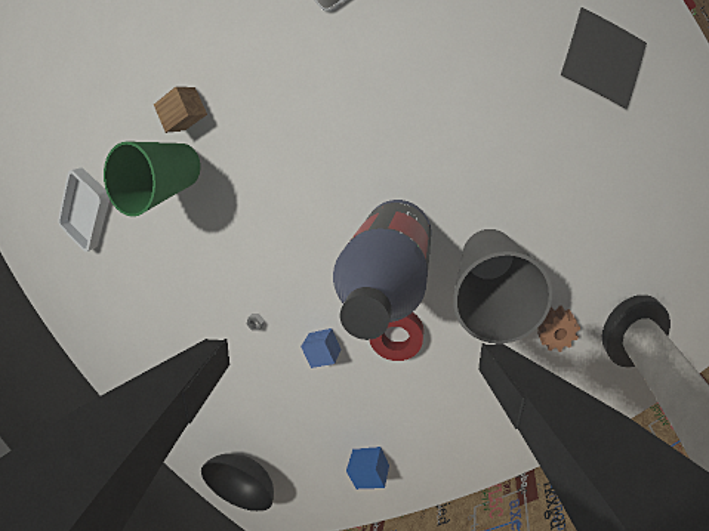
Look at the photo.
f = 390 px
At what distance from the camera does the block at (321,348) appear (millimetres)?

433 millimetres

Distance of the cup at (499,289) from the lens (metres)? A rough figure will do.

0.37 metres

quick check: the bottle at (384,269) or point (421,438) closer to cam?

the bottle at (384,269)

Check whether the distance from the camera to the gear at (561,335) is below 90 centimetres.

yes

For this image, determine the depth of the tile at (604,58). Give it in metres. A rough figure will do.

0.28 metres

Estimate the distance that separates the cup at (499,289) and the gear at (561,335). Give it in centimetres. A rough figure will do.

10 centimetres

